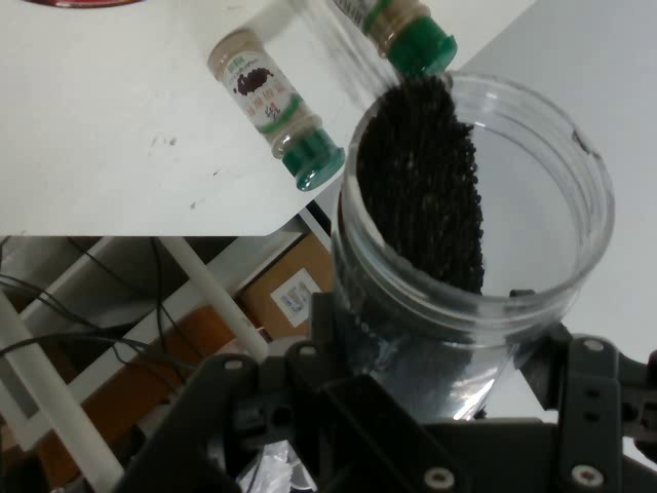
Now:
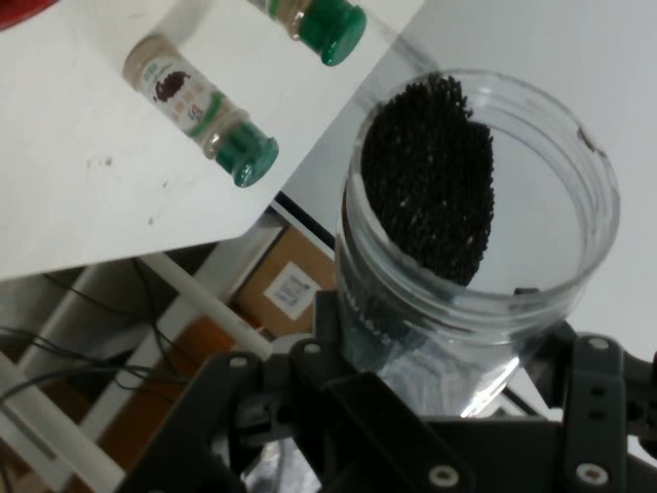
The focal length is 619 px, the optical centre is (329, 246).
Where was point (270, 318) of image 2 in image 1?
[272, 320]
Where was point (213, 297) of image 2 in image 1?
[221, 288]
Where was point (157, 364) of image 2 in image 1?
[154, 343]
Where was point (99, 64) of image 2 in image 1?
[190, 47]
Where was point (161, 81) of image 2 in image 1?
[245, 75]
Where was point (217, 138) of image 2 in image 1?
[288, 139]
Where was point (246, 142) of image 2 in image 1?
[317, 148]
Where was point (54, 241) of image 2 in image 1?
[103, 208]
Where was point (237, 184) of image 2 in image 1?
[299, 187]
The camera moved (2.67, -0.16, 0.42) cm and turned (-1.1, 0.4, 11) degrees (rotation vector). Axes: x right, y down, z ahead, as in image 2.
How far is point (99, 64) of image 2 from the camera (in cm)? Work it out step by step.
Same point in image 1: (190, 47)
Lens distortion: small
With the camera's turn undone = (190, 47) rotated by (1.1, -0.4, -11) degrees = (148, 64)
Shift in x = 148 - 99 = 49 px
Pixels from centre = 148 - 329 = -181 px
Depth = (focal length × move right - pixels from centre × move ahead) / shift = (619 × 2.67 - (-181) × 0.42) / 49 = (1652.73 - (-76.02)) / 49 = 1728.75 / 49 = 35.3 cm
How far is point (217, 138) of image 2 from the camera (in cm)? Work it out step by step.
Same point in image 1: (288, 139)
Lens distortion: small
With the camera's turn undone = (288, 139) rotated by (1.1, -0.4, -11) degrees = (263, 137)
Shift in x = 263 - 217 = 46 px
Pixels from centre = 263 - 329 = -66 px
Depth = (focal length × move right - pixels from centre × move ahead) / shift = (619 × 2.67 - (-66) × 0.42) / 46 = (1652.73 - (-27.72)) / 46 = 1680.45 / 46 = 36.5 cm
